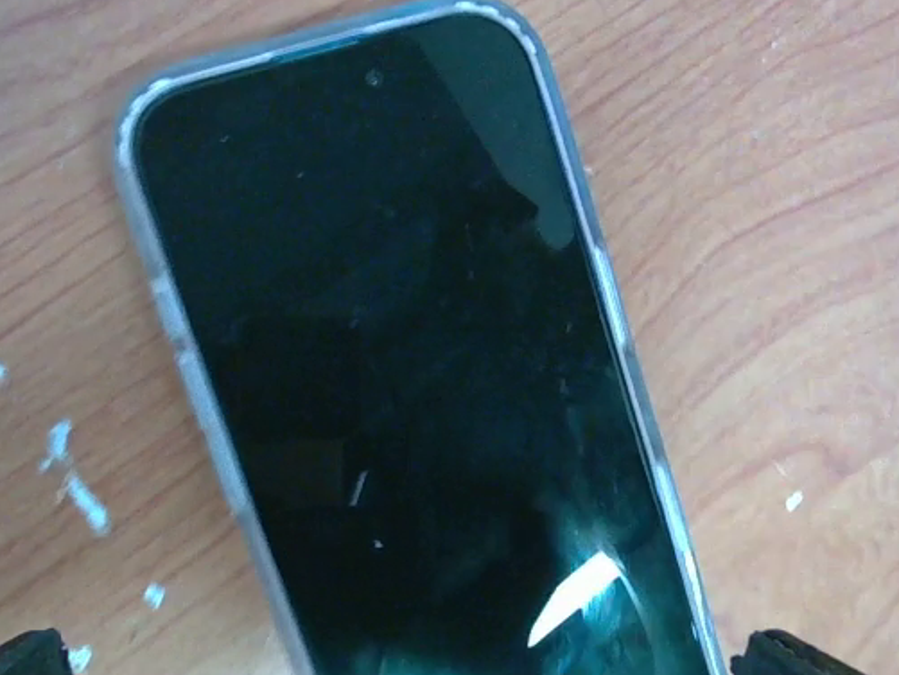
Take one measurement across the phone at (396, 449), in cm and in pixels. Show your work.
True size ~ 7.7 cm
Endpoints: (227, 499), (639, 378)
Size in the image = sqrt((639 - 227)**2 + (499 - 378)**2) = 429 px
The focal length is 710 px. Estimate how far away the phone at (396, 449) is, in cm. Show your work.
Depth = focal length * true size / size in the image = 710 * 7.7 / 429 = 12.7 cm
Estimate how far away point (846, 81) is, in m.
0.14
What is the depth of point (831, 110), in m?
0.14
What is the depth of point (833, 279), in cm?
14.5
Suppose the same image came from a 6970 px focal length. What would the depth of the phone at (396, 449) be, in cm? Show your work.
Depth = focal length * true size / size in the image = 6970 * 7.7 / 429 = 125.1 cm
